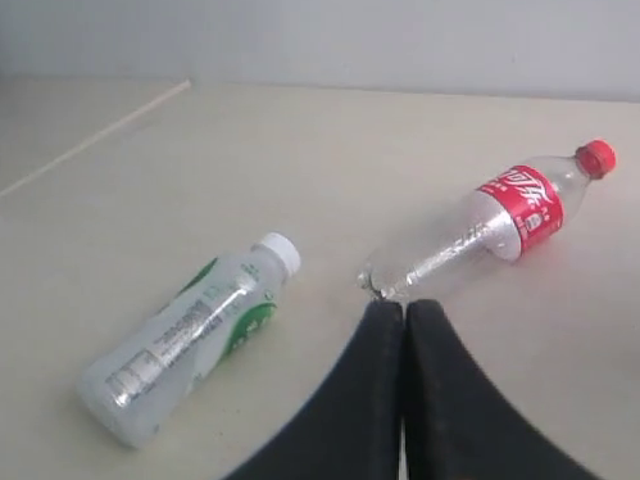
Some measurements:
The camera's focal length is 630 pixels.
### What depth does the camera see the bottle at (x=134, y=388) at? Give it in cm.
41.5 centimeters.

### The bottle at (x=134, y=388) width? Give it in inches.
2.1 inches.

